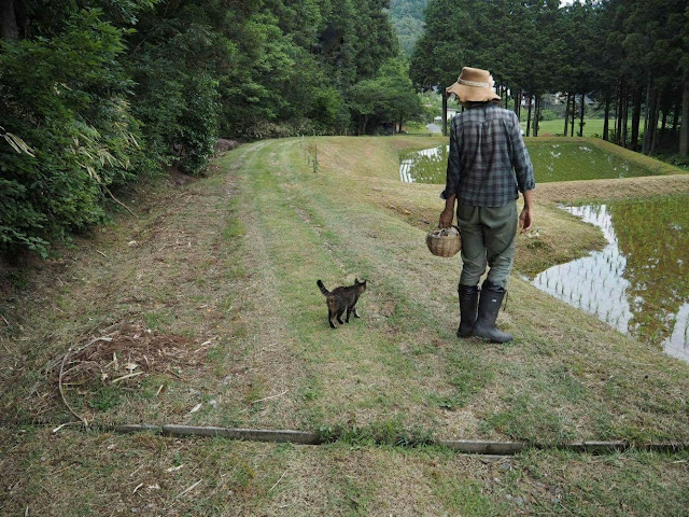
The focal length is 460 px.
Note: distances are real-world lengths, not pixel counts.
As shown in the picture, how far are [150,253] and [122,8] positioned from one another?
3.94m

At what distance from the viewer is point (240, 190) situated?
1344 centimetres

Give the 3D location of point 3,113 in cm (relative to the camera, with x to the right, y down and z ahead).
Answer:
(-339, -144, 460)

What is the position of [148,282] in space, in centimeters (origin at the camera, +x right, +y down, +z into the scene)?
(-264, 33, 621)

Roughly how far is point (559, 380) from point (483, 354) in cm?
66

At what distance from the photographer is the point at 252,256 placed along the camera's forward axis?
24.5ft

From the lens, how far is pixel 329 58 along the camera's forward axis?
4931cm

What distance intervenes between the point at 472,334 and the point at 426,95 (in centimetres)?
8088

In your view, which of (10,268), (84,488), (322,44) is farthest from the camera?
(322,44)

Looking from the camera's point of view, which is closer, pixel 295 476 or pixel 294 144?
pixel 295 476

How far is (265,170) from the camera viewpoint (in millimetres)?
16984

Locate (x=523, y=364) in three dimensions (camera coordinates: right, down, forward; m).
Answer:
(1.57, 0.93, 4.04)

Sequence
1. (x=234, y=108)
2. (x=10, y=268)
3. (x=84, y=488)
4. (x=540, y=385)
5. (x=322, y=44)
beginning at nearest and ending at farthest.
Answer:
(x=84, y=488) < (x=540, y=385) < (x=10, y=268) < (x=234, y=108) < (x=322, y=44)

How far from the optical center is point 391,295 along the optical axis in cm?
574

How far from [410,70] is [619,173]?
27720 millimetres

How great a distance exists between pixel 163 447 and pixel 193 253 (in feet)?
16.1

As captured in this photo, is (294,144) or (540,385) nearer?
(540,385)

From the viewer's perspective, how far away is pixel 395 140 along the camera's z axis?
124 ft

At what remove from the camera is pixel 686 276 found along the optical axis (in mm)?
8156

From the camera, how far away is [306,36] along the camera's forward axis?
140 feet

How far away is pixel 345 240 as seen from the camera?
328 inches

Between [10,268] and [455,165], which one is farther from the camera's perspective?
[10,268]

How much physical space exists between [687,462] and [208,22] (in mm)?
13592
